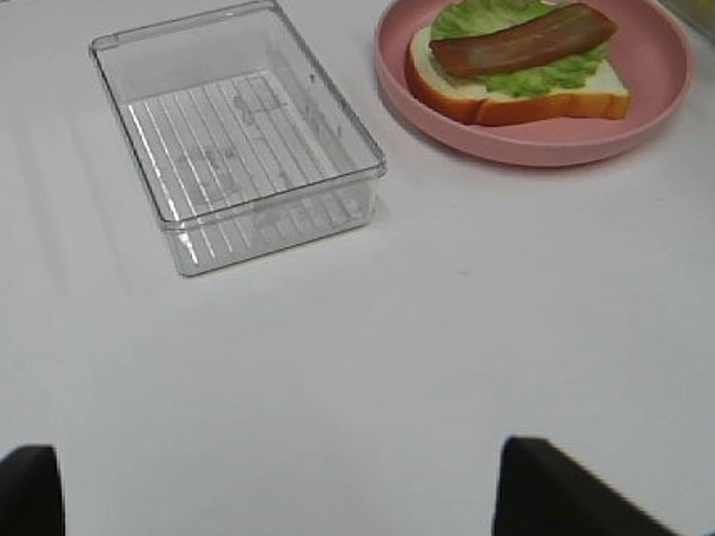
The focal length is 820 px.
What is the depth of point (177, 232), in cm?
44.2
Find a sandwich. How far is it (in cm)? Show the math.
Pixel: (500, 59)
Opposite edges: (406, 58), (607, 58)
Apparent size = 607 − 406 = 201 px
Real size ≈ 13.2 cm
Distance from the camera = focal length × real size ÷ apparent size = 820 × 13.2 ÷ 201 = 53.9 cm
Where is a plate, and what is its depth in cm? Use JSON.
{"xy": [649, 47], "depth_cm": 57.9}
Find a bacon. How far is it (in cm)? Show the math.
Pixel: (573, 27)
Opposite edges: (442, 64), (610, 20)
Apparent size = √((610 − 442)² + (64 − 20)²) = 174 px
Real size ≈ 12.3 cm
Distance from the camera = focal length × real size ÷ apparent size = 820 × 12.3 ÷ 174 = 58.0 cm
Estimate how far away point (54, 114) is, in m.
0.58
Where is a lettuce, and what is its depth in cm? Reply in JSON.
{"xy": [491, 10], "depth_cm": 59.8}
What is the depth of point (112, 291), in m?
0.47
